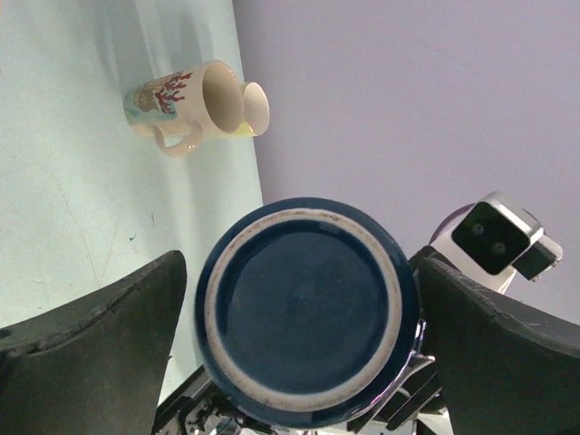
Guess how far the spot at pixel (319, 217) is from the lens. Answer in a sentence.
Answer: The camera's distance to the spot at pixel (319, 217) comes out to 13.9 centimeters.
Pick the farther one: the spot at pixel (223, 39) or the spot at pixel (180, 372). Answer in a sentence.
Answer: For the spot at pixel (223, 39) versus the spot at pixel (180, 372), the deeper object is the spot at pixel (223, 39).
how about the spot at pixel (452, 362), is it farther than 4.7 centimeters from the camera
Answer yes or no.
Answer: yes
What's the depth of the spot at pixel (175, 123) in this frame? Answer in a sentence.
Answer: Measured from the camera, the spot at pixel (175, 123) is 50.8 centimeters away.
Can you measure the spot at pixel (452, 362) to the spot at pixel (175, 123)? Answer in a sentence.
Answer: The 3D distance between the spot at pixel (452, 362) and the spot at pixel (175, 123) comes to 47.1 centimeters.
